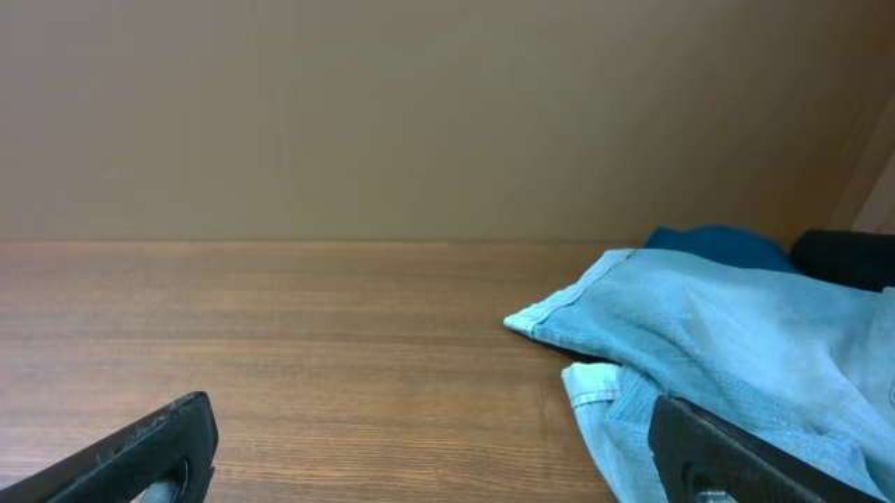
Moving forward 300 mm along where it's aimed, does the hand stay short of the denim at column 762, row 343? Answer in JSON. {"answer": false}
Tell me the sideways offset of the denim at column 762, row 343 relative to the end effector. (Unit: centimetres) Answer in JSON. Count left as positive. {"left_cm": -25.6}
